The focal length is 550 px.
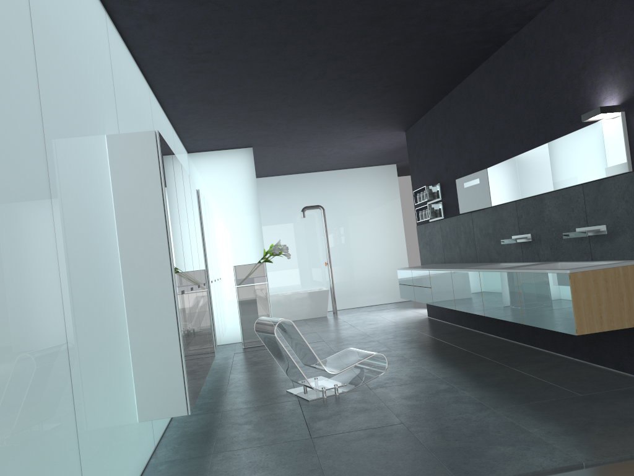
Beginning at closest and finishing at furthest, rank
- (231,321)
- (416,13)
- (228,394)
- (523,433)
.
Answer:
1. (523,433)
2. (416,13)
3. (228,394)
4. (231,321)

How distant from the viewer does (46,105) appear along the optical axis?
2.96m

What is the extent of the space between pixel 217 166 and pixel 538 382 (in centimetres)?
741

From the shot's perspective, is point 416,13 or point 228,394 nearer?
point 416,13

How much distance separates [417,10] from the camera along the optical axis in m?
5.50

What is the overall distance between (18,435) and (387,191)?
13438 millimetres

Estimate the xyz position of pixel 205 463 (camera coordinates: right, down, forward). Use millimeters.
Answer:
(-842, 1611, 4138)

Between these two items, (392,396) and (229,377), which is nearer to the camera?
(392,396)

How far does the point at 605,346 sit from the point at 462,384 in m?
1.47

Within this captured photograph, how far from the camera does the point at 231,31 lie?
18.0 ft

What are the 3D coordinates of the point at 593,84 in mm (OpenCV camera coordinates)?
(2618, -1565, 5198)

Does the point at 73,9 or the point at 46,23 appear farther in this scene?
the point at 73,9

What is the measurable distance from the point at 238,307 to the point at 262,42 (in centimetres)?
527

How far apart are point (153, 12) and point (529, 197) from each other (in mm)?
4601

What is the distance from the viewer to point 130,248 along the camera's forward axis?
421cm

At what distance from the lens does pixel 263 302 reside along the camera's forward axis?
32.7ft

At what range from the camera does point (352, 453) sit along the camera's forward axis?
398 centimetres

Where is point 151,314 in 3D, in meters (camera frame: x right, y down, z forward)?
(-1.27, 0.50, 4.22)

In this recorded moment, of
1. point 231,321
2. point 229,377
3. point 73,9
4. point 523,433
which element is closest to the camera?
point 73,9

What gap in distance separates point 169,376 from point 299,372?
170cm

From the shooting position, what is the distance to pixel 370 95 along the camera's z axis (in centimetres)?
827

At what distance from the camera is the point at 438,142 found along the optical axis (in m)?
9.42

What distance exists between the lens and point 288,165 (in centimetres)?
1335
